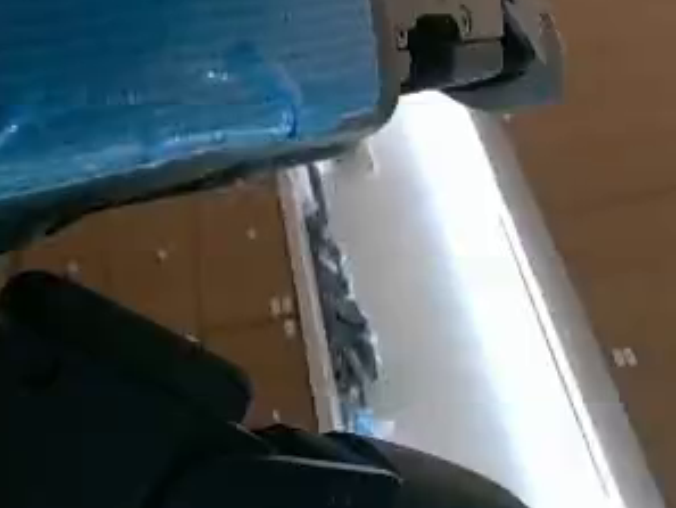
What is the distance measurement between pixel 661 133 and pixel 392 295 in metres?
0.881

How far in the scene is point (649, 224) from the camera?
7.424ft

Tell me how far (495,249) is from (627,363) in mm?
666

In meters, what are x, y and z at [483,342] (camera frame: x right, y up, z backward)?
(0.392, -0.239, -2.365)

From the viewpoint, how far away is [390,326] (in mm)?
2480

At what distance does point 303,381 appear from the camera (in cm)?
221.2

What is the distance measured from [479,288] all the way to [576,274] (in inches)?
13.83

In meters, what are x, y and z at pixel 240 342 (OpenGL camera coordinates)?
(-0.248, -0.231, -2.318)

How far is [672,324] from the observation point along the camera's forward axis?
2043mm

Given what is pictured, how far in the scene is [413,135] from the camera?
301.4 centimetres

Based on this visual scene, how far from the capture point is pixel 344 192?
2902mm

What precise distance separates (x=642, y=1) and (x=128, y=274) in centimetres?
183.6

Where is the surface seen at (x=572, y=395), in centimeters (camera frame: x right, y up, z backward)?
(55.3, -33.2, -205.0)

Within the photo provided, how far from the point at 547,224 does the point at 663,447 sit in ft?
2.368

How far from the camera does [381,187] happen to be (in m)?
2.881

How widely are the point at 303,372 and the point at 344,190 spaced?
2.791 ft

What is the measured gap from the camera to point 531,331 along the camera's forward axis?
7.708ft

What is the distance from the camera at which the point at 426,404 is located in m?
2.273
